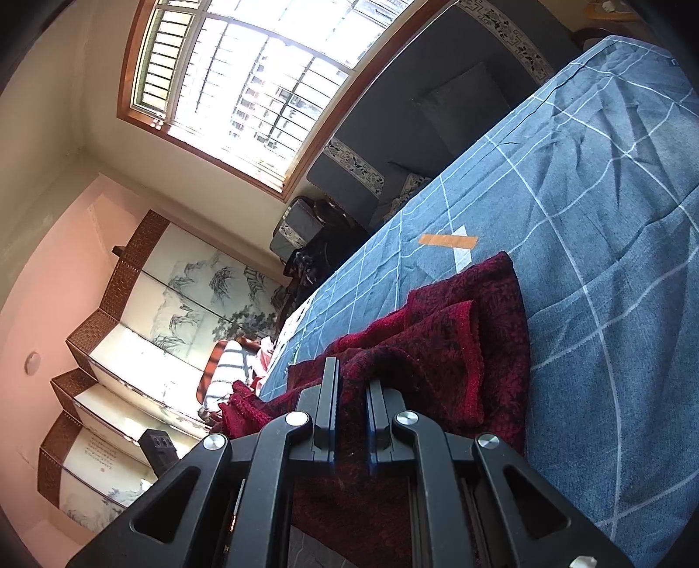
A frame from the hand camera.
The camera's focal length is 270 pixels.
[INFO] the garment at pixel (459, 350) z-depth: 7 in
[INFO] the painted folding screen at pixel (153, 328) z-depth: 70 in
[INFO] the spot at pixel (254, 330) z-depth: 85 in
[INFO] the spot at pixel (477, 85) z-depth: 26 in
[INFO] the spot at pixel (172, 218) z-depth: 76 in
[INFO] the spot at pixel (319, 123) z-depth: 51 in
